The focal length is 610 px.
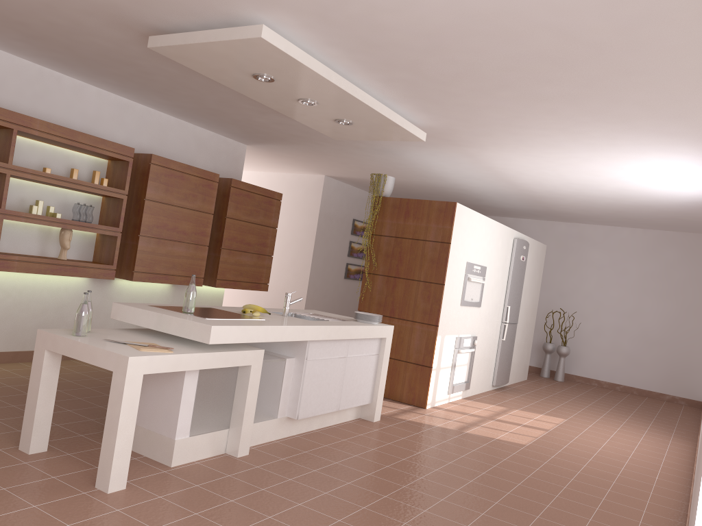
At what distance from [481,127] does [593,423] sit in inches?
136

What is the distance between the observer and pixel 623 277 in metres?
9.35

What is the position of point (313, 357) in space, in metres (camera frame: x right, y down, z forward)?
(-0.26, 0.65, 4.17)

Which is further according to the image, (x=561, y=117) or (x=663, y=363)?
(x=663, y=363)

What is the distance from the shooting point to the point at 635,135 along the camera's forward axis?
14.7ft

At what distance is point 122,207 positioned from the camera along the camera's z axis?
5447 millimetres

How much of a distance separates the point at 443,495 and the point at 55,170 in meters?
4.09

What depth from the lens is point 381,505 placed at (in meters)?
3.19

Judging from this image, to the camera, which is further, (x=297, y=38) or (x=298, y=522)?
(x=297, y=38)

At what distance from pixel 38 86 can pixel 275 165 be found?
3.77 meters

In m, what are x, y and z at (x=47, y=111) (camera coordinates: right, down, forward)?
(-2.56, -1.28, 5.13)

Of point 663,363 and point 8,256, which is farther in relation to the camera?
point 663,363

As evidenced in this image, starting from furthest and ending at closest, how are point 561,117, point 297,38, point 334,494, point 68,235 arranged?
1. point 68,235
2. point 561,117
3. point 297,38
4. point 334,494

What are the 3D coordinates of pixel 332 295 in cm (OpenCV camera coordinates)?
(-28, 50, 929)

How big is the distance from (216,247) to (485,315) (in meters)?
3.12

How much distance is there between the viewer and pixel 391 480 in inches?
142

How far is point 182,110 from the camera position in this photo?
233 inches

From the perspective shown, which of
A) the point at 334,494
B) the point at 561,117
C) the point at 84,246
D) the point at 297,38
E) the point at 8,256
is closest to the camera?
the point at 334,494

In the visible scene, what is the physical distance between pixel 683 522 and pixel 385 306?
3.16 meters

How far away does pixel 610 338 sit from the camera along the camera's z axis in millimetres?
9366

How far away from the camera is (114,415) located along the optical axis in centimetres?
286

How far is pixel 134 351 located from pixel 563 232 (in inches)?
325

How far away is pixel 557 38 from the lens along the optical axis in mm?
3022
